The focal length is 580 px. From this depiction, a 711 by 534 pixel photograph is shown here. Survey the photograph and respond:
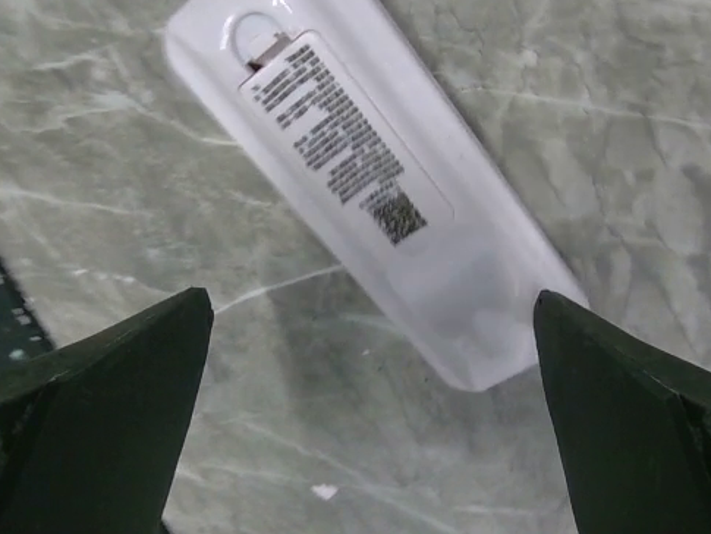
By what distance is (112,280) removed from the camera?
19.2cm

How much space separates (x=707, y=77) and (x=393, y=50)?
0.262ft

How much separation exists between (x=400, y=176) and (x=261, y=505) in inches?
6.25

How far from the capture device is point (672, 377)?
3.42 inches

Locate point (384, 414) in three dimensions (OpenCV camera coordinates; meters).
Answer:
(0.010, 0.051, 0.204)

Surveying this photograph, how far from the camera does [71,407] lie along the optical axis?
90 millimetres

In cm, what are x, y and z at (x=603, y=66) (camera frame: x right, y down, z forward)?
(6.2, -5.0, 13.9)

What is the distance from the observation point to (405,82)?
131mm

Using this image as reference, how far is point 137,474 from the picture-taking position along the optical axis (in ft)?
0.370

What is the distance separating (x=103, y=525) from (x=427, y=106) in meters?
0.106

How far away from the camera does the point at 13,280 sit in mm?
197

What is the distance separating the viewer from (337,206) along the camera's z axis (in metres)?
0.142

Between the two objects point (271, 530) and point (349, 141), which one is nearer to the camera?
point (349, 141)

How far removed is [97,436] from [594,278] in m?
0.135

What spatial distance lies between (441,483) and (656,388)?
0.148 metres

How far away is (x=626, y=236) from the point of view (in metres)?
0.160

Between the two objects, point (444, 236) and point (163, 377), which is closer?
point (163, 377)

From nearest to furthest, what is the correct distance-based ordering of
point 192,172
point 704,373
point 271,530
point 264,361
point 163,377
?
point 704,373 < point 163,377 < point 192,172 < point 264,361 < point 271,530

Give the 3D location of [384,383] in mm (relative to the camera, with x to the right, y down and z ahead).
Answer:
(10, 39, 197)

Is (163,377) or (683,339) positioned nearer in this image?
(163,377)

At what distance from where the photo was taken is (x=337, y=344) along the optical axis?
0.192 m

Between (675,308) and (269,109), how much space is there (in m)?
0.131

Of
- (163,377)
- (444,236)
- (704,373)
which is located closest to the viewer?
(704,373)
